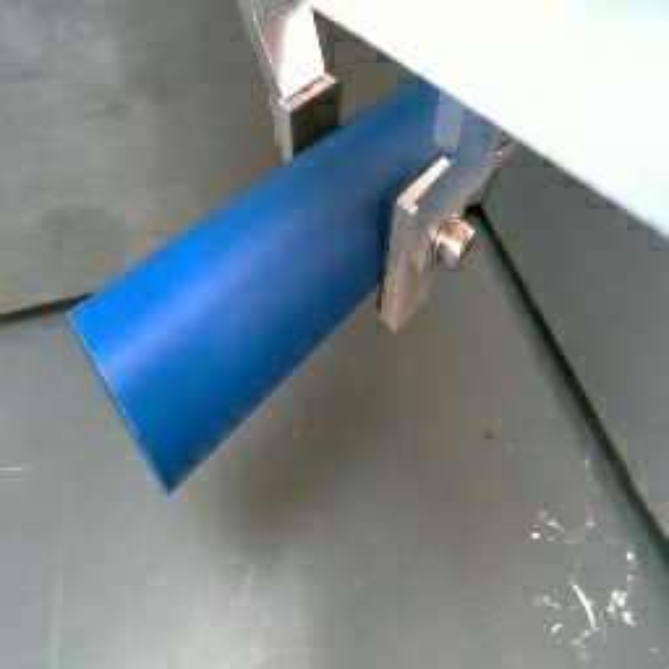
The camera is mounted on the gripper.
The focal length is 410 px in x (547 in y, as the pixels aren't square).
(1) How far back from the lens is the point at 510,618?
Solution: Its depth is about 6.5 in.
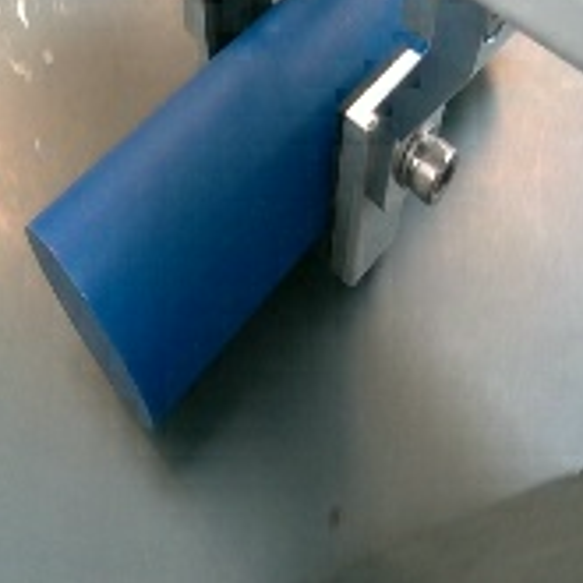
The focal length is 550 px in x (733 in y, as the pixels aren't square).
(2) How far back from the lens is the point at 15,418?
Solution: Its depth is about 5.2 in.
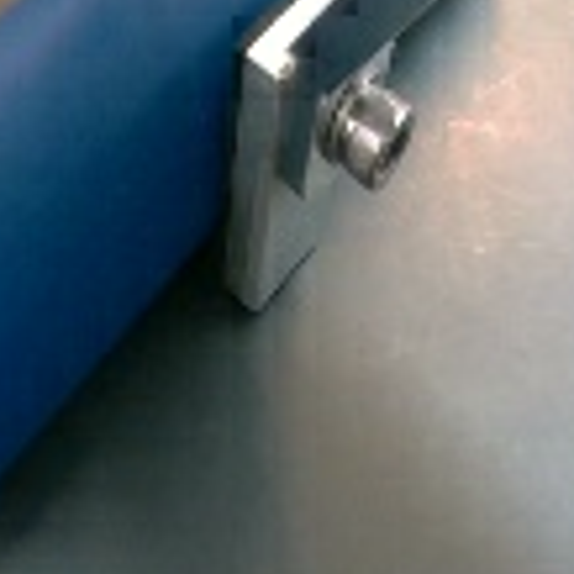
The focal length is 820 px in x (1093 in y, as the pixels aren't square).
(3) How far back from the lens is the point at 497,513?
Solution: Its depth is about 5.1 in.
